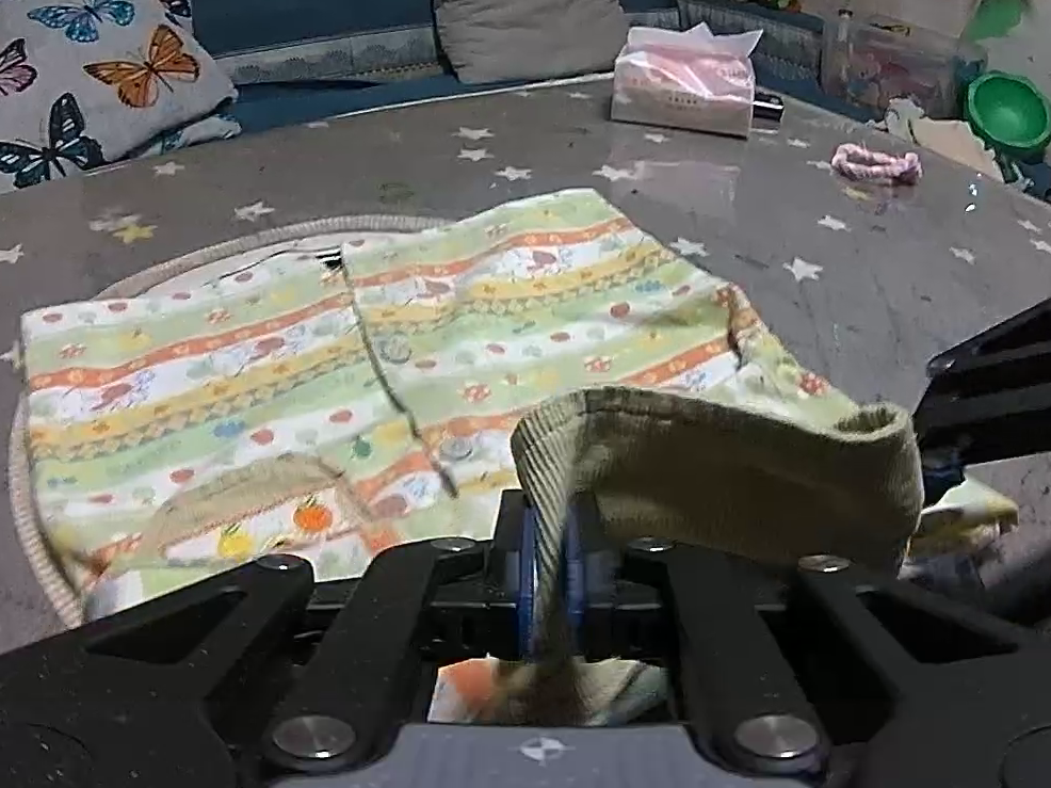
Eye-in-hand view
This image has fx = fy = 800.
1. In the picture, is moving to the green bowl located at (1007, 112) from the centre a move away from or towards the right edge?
Towards.
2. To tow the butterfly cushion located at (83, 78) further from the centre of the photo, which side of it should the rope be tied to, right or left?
Left.
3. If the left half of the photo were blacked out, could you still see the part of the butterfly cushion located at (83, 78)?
No.
